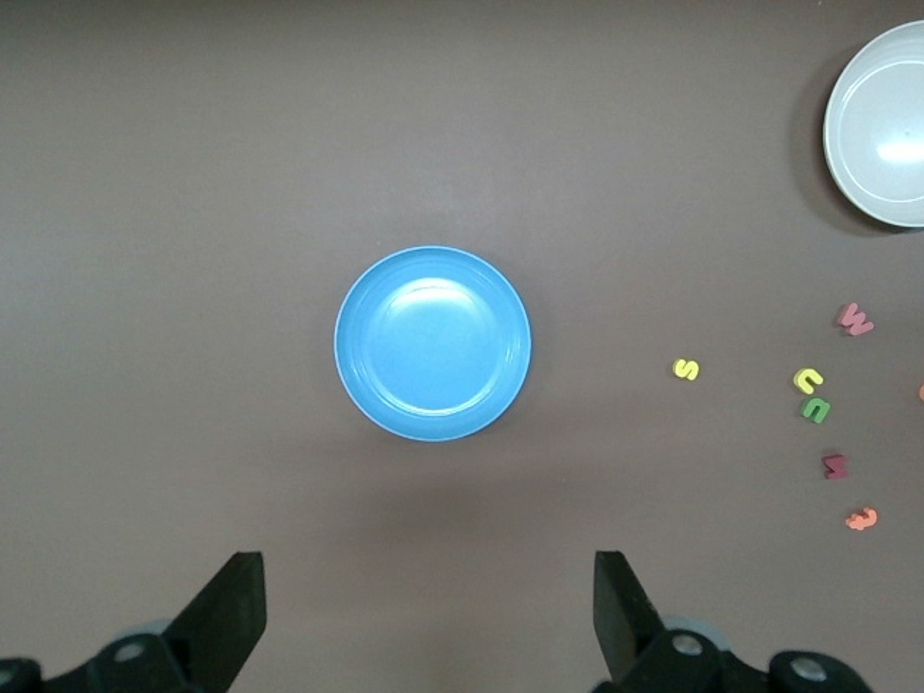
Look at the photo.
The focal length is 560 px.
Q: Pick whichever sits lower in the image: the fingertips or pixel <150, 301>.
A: The fingertips are lower in the image.
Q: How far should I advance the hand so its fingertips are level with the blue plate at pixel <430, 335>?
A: 42.4 cm in the pointing direction.
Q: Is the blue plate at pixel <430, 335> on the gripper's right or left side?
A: Pretty sure it's left.
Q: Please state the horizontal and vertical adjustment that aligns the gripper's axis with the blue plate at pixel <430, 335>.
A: Move the gripper 2.7 cm left and 4.3 cm up.
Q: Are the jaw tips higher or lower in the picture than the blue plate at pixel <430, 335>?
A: The jaw tips are lower in the picture.
